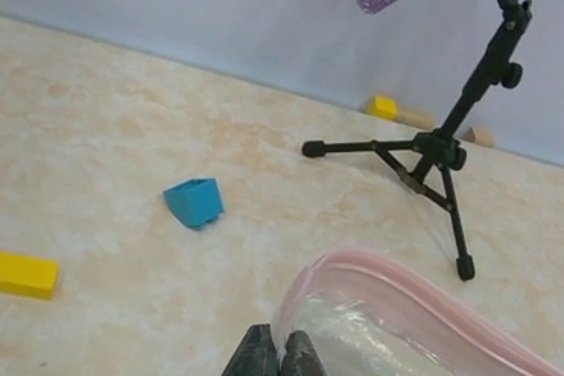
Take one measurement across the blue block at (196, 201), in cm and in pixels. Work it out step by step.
Actual size ~ 4.0 cm
Edges: (173, 213), (218, 191)
Size in pixels = sqrt((218 - 173)**2 + (213 - 191)**2) = 50 px
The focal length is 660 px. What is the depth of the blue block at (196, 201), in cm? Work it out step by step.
Distance = focal length * actual size / size in pixels = 660 * 4.0 / 50 = 52.8 cm
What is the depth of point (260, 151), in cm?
62.1
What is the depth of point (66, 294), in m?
0.454
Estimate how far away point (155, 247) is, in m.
0.507
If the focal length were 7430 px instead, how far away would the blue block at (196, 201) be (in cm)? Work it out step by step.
Distance = focal length * actual size / size in pixels = 7430 * 4.0 / 50 = 594.4 cm
